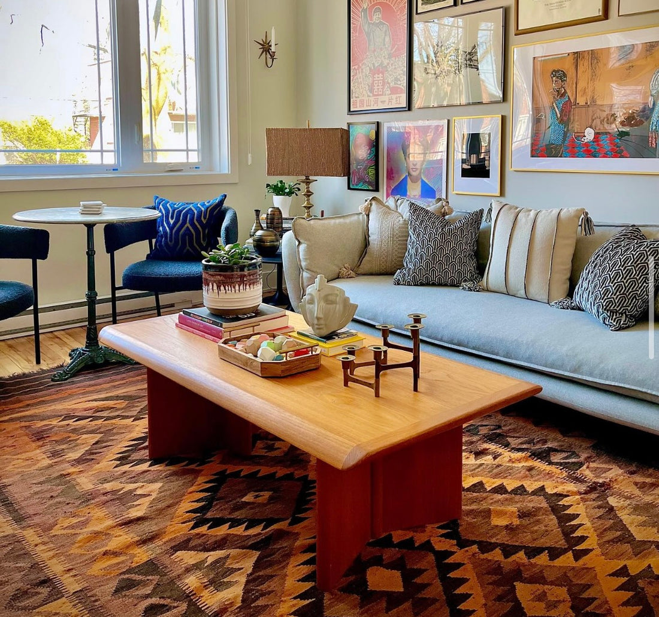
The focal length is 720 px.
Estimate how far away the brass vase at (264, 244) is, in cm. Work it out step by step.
Edge pixels: (252, 242), (280, 242)
True size: about 16.0 cm
Apparent size = 280 - 252 = 28 px
Distance from the camera = focal length * true size / apparent size = 720 * 16.0 / 28 = 411.4 cm
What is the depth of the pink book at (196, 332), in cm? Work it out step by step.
Edge pixels: (175, 324), (220, 340)
True size: about 16.6 cm
Apparent size = sqrt((220 - 175)^2 + (340 - 324)^2) = 48 px
Distance from the camera = focal length * true size / apparent size = 720 * 16.6 / 48 = 249.0 cm
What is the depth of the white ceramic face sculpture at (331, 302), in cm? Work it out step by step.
Edge pixels: (307, 287), (348, 324)
True size: about 17.7 cm
Apparent size = sqrt((348 - 307)^2 + (324 - 287)^2) = 55 px
Distance from the camera = focal length * true size / apparent size = 720 * 17.7 / 55 = 231.7 cm
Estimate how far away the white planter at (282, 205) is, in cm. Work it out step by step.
Edge pixels: (283, 195), (284, 216)
True size: about 14.4 cm
Apparent size = sqrt((284 - 283)^2 + (216 - 195)^2) = 21 px
Distance from the camera = focal length * true size / apparent size = 720 * 14.4 / 21 = 493.7 cm
